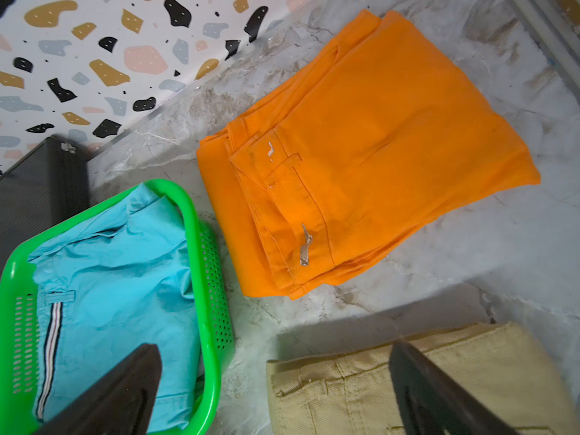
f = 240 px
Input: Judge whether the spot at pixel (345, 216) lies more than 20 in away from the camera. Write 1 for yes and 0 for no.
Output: 0
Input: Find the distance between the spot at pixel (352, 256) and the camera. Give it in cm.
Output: The depth is 23.8 cm.
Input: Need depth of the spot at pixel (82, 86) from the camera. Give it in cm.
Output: 38.3 cm, roughly.
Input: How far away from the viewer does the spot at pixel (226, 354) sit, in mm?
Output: It's roughly 280 mm from the lens.
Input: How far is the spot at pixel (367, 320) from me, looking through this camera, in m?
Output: Somewhere near 0.281 m.
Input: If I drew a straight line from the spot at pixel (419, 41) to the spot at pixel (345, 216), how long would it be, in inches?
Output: My estimate is 8.0 in.
